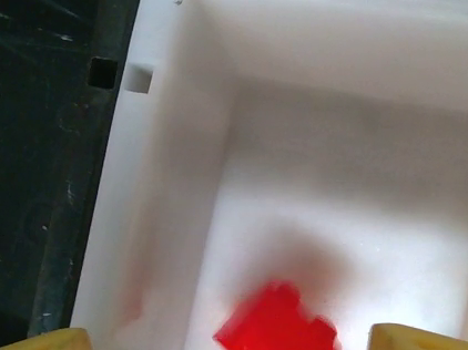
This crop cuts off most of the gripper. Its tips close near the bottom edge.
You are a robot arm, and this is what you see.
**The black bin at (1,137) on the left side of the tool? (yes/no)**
yes

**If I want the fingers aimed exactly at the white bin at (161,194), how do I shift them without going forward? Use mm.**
18 mm left; 20 mm up

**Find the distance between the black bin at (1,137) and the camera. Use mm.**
196 mm

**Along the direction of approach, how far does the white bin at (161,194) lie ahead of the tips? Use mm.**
34 mm

